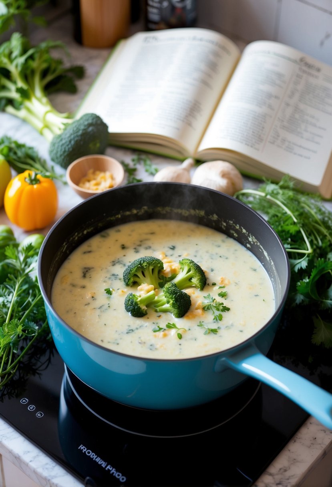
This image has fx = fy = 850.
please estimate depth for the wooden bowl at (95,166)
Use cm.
It's roughly 110.8 centimetres from the lens.
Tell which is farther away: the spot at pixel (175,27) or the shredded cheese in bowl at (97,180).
It would be the spot at pixel (175,27).
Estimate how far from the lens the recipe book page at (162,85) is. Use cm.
Roughly 119.6 centimetres from the viewpoint.
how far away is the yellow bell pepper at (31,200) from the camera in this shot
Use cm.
It's 102.2 centimetres away.
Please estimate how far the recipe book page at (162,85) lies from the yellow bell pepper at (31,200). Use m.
I'd say 0.291 metres.
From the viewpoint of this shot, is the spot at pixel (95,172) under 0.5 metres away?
No.
